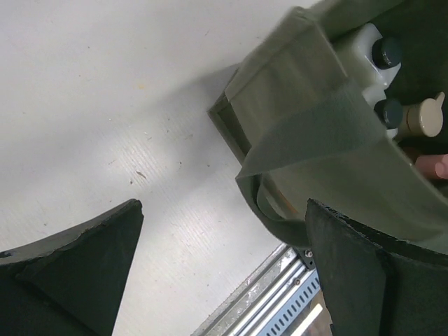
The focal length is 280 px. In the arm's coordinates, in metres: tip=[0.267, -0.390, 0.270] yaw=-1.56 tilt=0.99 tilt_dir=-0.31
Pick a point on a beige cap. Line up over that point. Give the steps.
Beige cap: at (423, 117)
Going straight down, the gripper lands at: (147, 190)
Gap right in the image ≈ 0.293 m
Gap up in the image ≈ 0.092 m
Image right, in the arm's axes = (cos(yaw), sin(yaw)) = (cos(-1.56), sin(-1.56)) = (0.011, -1.000)
Image up, in the arm's axes = (-sin(yaw), cos(yaw)) = (1.000, 0.011)
Move = gap right * image right + gap up * image up = 0.293 * (0.011, -1.000) + 0.092 * (1.000, 0.011) = (0.095, -0.292) m
Goal = tip + move = (0.267, -0.390) + (0.095, -0.292) = (0.362, -0.682) m
Length of the move = sqrt(0.095^2 + (-0.292)^2) = 0.307 m
Lined up already (within 0.02 m)? 0.307 >= 0.02, so no
